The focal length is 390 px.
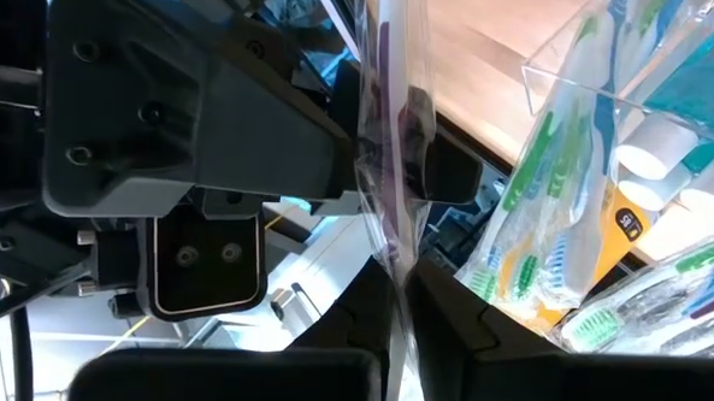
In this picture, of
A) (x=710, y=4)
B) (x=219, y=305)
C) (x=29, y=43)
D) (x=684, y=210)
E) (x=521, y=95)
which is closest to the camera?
(x=29, y=43)

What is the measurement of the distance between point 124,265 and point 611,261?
41.9 centimetres

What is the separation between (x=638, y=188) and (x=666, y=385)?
0.194m

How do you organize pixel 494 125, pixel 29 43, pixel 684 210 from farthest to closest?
pixel 494 125 > pixel 684 210 > pixel 29 43

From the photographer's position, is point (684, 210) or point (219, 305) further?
point (684, 210)

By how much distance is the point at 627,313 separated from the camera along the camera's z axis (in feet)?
0.651

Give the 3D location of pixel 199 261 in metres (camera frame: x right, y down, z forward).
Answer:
(-0.061, 0.024, 0.152)

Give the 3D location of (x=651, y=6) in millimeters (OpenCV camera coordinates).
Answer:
(157, -103, 204)

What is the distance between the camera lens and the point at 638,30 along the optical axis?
203mm

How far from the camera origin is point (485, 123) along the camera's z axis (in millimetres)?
564

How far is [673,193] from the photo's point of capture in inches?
7.19

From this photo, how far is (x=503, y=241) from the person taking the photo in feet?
0.778

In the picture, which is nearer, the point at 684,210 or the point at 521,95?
the point at 684,210

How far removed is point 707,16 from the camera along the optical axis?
0.187 meters

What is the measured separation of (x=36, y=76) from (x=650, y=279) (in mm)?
259

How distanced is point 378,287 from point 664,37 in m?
0.210

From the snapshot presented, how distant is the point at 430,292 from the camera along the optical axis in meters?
0.081

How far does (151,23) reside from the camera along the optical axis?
8.5 centimetres

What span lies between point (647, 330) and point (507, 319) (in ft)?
0.596

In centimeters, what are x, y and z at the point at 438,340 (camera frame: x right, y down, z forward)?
(1.5, 2.6, 7.2)

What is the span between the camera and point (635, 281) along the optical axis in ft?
0.663

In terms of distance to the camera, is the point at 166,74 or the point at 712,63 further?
the point at 712,63

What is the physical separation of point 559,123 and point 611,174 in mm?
40
